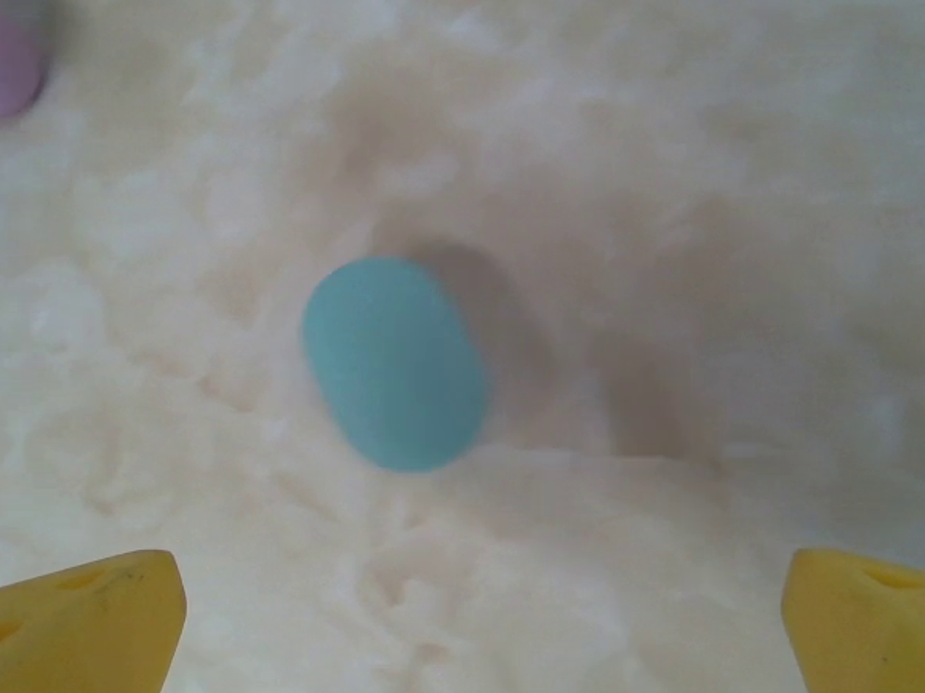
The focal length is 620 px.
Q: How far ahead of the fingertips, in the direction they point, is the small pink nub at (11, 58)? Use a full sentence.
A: The gripper's remaining advance to be level with the small pink nub at (11, 58) is 0.142 metres.
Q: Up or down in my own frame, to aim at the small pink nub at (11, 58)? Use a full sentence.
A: Aiming the end effector at the small pink nub at (11, 58) requires, in the camera image, a move up.
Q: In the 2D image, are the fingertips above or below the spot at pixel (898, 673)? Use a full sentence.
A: The fingertips appear above the spot at pixel (898, 673) in the 2D image.
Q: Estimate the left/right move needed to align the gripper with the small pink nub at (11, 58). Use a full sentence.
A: The horizontal offset in the image from the tool tip to the small pink nub at (11, 58) is 0.147 metres left.
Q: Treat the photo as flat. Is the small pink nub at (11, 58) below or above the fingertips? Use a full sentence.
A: In the photo, the small pink nub at (11, 58) is above the fingertips.
